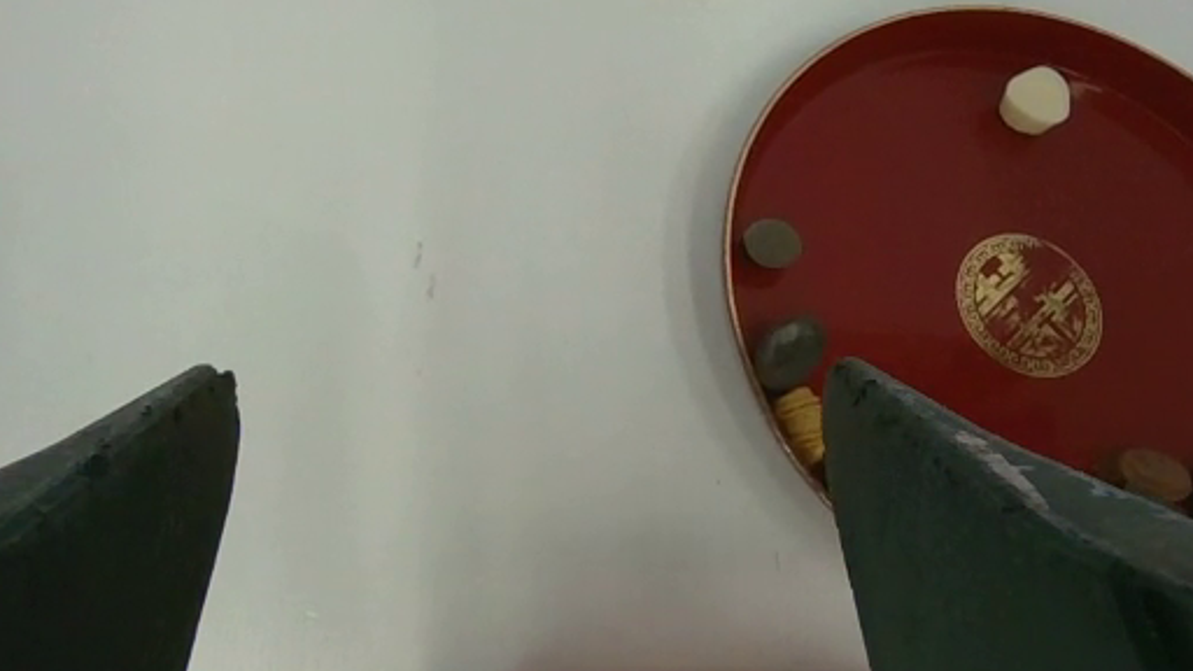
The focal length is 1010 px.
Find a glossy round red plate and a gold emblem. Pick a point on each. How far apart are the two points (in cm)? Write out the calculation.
Glossy round red plate: pixel (1152, 213), depth ≈ 48.9 cm
Gold emblem: pixel (1028, 299), depth ≈ 46.3 cm
Difference across the image ≈ 8.5 cm
Depth difference = 48.9 − 46.3 = 2.6 cm
Straight-line distance = √(difference across the image² + depth difference²) = √(8.5² + 2.6²) = 8.9 cm
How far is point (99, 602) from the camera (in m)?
0.101
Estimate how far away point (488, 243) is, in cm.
45.2
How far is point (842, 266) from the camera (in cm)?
45.8
